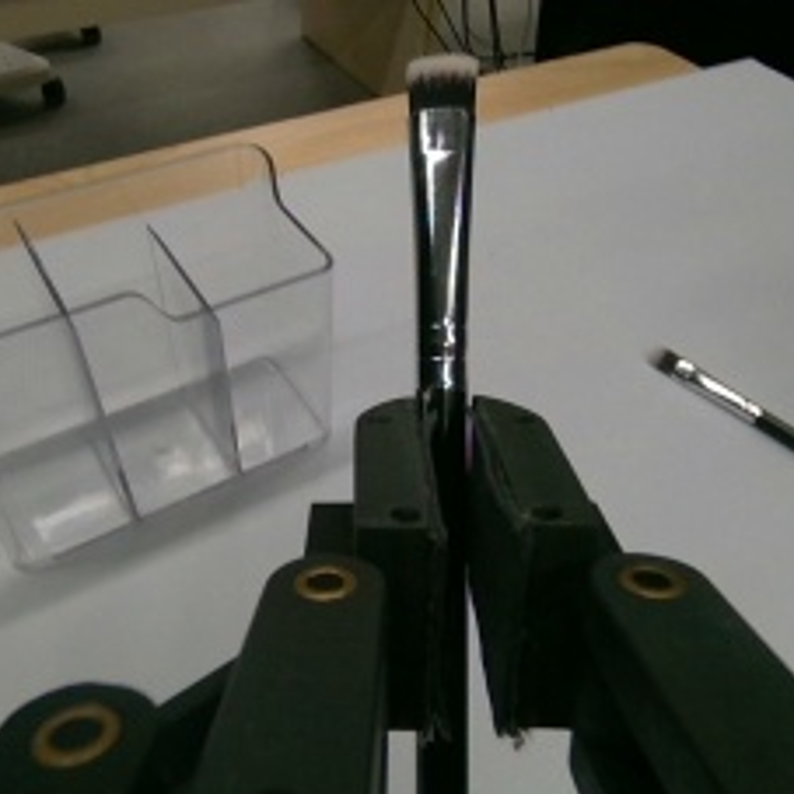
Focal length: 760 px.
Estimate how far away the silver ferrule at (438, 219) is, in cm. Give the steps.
True size ≈ 3.5 cm
Edge pixels: (432, 386), (443, 110)
Apparent size = sqrt((443 - 432)^2 + (386 - 110)^2) = 276 px
Depth = focal length * true size / apparent size = 760 * 3.5 / 276 = 9.6 cm
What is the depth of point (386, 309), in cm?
36.6
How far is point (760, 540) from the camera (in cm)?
28.4
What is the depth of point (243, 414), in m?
0.27
